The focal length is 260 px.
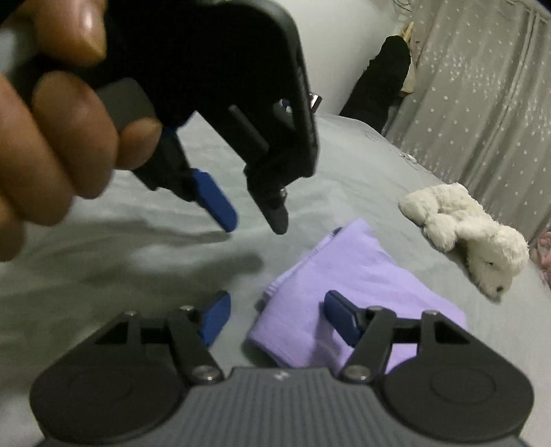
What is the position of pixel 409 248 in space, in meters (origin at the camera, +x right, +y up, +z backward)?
(0.178, -0.015, -0.322)

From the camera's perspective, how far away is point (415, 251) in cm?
32.4

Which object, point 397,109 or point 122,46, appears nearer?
point 122,46

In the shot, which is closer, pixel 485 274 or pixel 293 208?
pixel 293 208

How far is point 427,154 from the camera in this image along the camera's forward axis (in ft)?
6.496

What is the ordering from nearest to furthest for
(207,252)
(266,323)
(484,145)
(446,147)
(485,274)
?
(266,323) < (207,252) < (485,274) < (484,145) < (446,147)

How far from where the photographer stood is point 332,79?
6.002ft

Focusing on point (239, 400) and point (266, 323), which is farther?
point (266, 323)

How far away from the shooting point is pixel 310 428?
0.038 metres

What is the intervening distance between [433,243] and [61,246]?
47.2cm

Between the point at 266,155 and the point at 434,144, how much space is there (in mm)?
2411

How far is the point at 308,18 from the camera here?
1.271 metres

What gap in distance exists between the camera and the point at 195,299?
14.9cm

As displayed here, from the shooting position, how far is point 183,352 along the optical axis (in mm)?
63

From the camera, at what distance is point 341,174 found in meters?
0.457

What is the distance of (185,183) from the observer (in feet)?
0.491

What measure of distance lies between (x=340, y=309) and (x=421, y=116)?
2.492 m

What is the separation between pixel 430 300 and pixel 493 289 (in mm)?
244

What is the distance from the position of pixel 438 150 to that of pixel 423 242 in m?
2.105

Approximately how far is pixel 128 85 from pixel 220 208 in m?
0.115

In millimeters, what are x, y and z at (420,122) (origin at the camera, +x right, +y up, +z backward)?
(1298, 1062, -1940)

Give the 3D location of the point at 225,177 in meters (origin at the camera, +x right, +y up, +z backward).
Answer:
(-0.065, 0.070, -0.289)

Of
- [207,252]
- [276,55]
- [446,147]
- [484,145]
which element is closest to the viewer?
[276,55]
